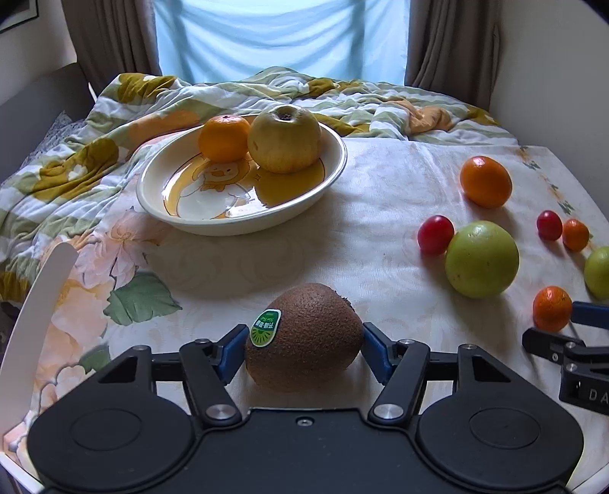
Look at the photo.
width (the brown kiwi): 5.7 cm
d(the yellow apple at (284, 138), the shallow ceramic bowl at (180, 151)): 13.1 cm
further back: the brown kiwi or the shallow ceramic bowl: the shallow ceramic bowl
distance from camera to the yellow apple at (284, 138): 22.4 cm
